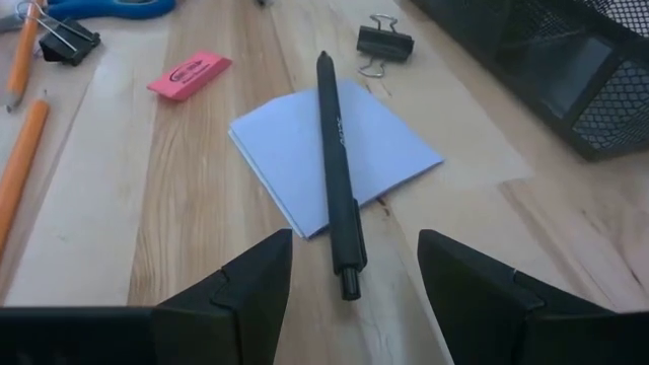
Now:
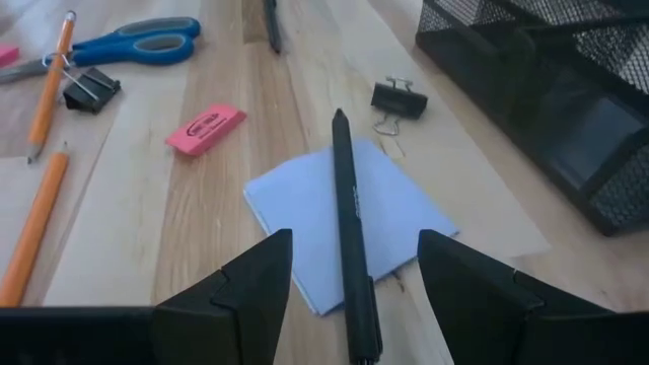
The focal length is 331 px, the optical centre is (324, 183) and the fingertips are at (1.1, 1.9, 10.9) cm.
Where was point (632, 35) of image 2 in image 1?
out of view
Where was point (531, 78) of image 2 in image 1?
[517, 12]
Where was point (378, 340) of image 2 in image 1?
[363, 252]
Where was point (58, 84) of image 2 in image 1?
[34, 37]
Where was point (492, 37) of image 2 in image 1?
out of view
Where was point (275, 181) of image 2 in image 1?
[260, 119]
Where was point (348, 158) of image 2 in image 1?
[333, 93]
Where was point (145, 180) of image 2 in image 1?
[130, 126]
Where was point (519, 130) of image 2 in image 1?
[505, 68]
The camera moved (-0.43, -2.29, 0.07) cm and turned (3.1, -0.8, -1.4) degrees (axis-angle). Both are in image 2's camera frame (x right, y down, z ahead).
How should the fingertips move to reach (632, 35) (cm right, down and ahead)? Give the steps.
In image 1: out of view, so can't triangulate
Depth ≈ 19.8 cm
Right of the camera ≈ 18.6 cm
Down from the camera ≈ -8.9 cm
Offset = (right, down, depth) - fingertips = (18.6, -8.9, 19.8) - (1.1, 1.9, 10.9) = (17.5, -10.8, 8.9) cm
Is that point where the fingertips would close? no
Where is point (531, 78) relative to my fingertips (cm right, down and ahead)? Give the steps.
In image 1: (517, 12)
Lens distortion: small
With the camera's turn undone = (517, 12) rotated by (-3.1, 0.8, 1.4) degrees = (522, 37)
Parallax in y = 37 - 78 = -41 px
Pixels from centre = 37 - 183 = -146 px
Depth = (focal length × move down - pixels from centre × move ahead) / parallax = (331 × (-2.29) - (-146) × 0.07) / (-41) = (-757.99 - (-10.22)) / (-41) = -747.77 / (-41) = 18.2 cm
Right of the camera = (x - centre x) × depth / focal length = (531 - 324) × 18.2 / 331 = 11.4 cm
Down from the camera = (y - centre y) × depth / focal length = (78 - 183) × 18.2 / 331 = -5.8 cm
Offset = (right, down, depth) - fingertips = (11.4, -5.8, 18.2) - (1.1, 1.9, 10.9) = (10.3, -7.7, 7.3) cm
Is that point where the fingertips would close? no
